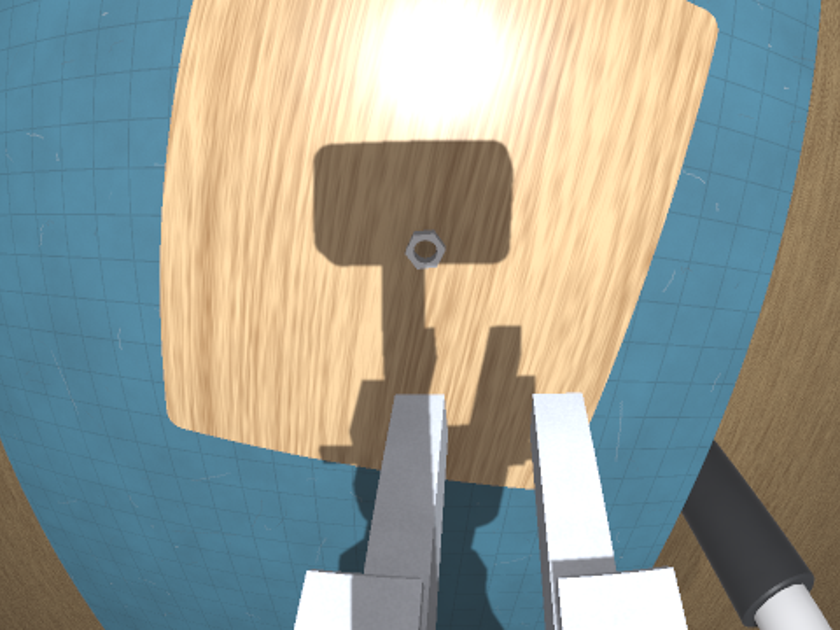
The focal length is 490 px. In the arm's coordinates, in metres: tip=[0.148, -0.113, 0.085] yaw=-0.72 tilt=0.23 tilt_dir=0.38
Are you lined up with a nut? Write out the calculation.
Nut: pixel (431, 259)
Where the gripper would land: (464, 283)
Gap right in the picture ≈ -0.015 m
Gap up in the picture ≈ 0.014 m
Picture right, in the arm's axes = (cos(yaw), sin(yaw)) = (cos(-0.72), sin(-0.72)) = (0.752, -0.659)
Picture up, in the arm's axes = (-sin(yaw), cos(yaw)) = (0.659, 0.752)
Move = gap right × picture right + gap up × picture up = -0.015 × (0.752, -0.659) + 0.014 × (0.659, 0.752) = (-0.002, 0.020) m
Target = tip + move = (0.148, -0.113) + (-0.002, 0.020) = (0.146, -0.093) m
Length of the move = √((-0.002)² + 0.020²) = 0.02010 m
Lined up (within 0.02 m)? 0.02010 ≥ 0.02, so no
